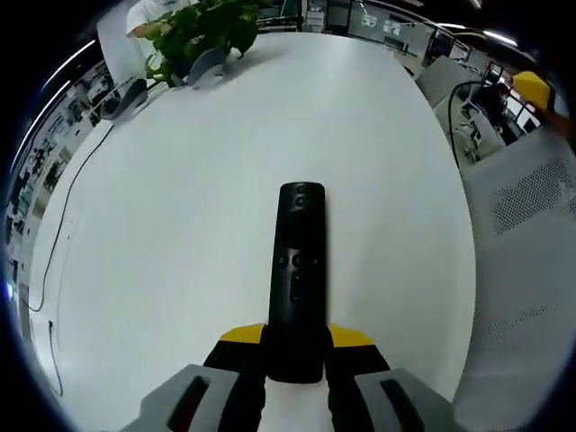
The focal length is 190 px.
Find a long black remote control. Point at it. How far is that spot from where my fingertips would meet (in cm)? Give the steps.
Where the fingertips would meet: pixel (293, 304), depth ≈ 12.4 cm
Long black remote control: pixel (294, 335), depth ≈ 9.8 cm
Forward = object depth − fingertip depth = 9.8 − 12.4 = -2.6 cm
Right of the fingertips ≈ 0.1 cm
Down from the fingertips ≈ 0.9 cm
Total distance = √(forward² + right² + down²) = √((-2.6)² + 0.1² + 0.9²) = 2.8 cm
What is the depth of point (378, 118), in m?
0.224
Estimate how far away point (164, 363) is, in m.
0.101
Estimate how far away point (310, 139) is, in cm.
19.7
